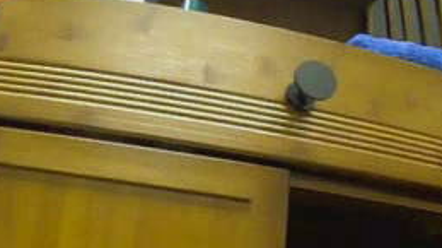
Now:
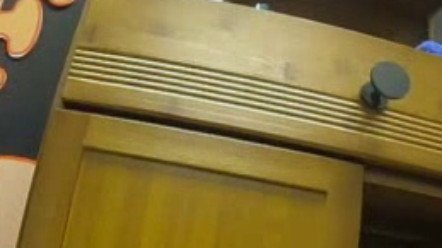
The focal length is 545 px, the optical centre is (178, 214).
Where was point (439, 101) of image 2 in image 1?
[370, 99]
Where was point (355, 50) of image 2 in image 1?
[281, 48]
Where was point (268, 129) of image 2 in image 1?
[187, 136]
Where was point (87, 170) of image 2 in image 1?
out of view
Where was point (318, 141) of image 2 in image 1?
[240, 146]
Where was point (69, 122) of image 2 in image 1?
out of view
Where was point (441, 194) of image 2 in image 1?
[372, 196]
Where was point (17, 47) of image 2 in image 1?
out of view
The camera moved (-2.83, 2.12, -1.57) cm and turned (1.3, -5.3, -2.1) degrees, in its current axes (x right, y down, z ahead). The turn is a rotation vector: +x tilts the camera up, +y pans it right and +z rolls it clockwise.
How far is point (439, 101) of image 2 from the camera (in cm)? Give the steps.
Match in image 1: (370, 99)
Lens distortion: too large to triangulate
Depth: about 49.6 cm
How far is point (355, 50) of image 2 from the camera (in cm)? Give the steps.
Match in image 1: (281, 48)
Lens distortion: too large to triangulate
Depth: about 50.4 cm
